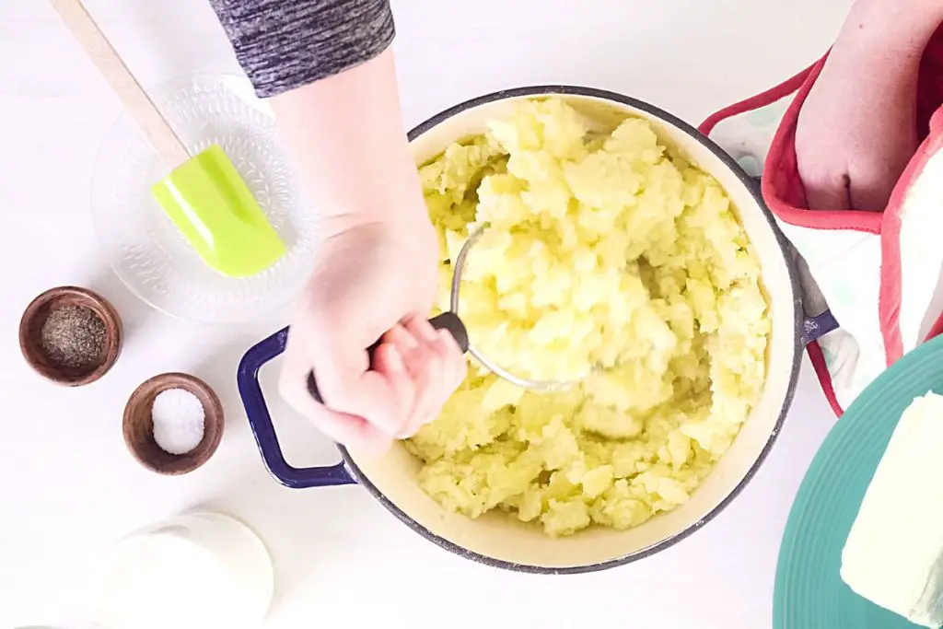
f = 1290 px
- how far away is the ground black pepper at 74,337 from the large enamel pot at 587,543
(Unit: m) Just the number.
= 0.331
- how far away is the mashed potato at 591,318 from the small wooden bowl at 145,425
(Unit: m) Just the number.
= 0.279
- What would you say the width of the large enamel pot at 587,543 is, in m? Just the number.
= 0.270
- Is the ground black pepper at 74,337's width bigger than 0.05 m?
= no
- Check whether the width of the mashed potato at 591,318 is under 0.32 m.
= yes
